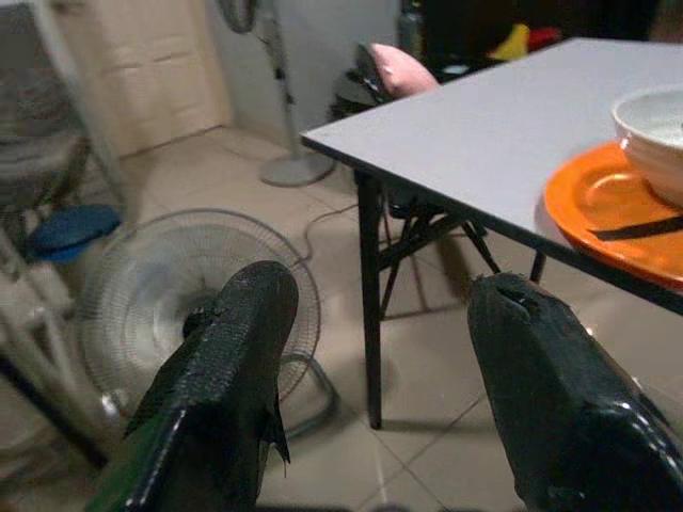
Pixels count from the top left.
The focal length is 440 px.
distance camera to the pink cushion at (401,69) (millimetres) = 941
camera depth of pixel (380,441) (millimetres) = 910
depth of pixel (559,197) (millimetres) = 350
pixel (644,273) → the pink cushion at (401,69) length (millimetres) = 787
